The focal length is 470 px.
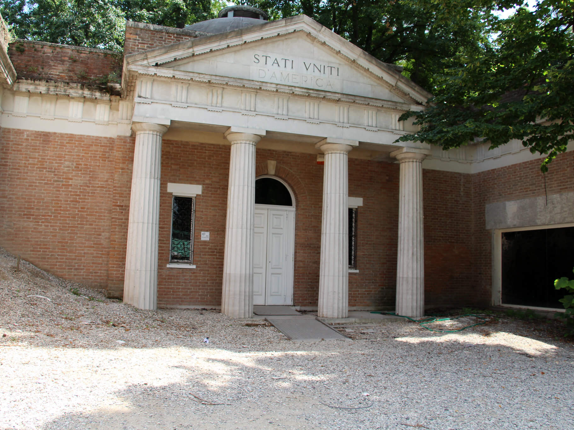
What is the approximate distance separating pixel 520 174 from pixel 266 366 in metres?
10.1

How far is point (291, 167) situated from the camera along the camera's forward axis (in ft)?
43.8

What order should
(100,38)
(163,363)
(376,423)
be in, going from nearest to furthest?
(376,423), (163,363), (100,38)

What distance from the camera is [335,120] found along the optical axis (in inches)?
462

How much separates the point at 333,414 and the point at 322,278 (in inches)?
265

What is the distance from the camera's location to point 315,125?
11533 mm

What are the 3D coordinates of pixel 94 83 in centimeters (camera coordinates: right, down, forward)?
(-502, -342, 1215)

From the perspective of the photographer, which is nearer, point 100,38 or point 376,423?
point 376,423

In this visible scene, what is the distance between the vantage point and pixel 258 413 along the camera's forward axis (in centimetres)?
469

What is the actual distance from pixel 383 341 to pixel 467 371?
8.00ft

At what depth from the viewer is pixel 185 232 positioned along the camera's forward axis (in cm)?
1246

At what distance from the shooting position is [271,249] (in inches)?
516

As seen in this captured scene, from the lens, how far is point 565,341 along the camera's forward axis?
30.8ft

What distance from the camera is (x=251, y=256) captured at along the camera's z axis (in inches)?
428

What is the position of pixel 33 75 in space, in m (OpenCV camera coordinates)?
(-6.44, -3.54, 11.82)

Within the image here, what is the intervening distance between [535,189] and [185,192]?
31.0 feet

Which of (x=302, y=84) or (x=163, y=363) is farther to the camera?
(x=302, y=84)

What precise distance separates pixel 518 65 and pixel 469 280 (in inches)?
283

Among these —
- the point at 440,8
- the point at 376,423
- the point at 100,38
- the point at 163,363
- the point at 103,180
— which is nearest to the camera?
the point at 376,423

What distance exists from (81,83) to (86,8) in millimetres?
10831

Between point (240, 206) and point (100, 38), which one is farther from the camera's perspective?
point (100, 38)

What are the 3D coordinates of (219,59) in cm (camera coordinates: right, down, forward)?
(-159, -366, 1099)

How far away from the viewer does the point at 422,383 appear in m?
6.18
